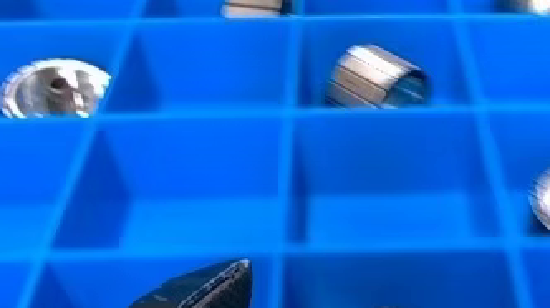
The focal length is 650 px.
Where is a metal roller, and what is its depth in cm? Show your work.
Location: (371, 77)
Edges: (333, 76), (424, 76)
Apparent span = 424 − 333 = 91 px
Actual span ≈ 2.9 cm
Distance from the camera = focal length × actual span / apparent span = 650 × 2.9 / 91 = 20.7 cm
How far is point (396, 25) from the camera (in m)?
0.214
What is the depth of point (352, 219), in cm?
19.7
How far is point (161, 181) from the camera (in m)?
0.191
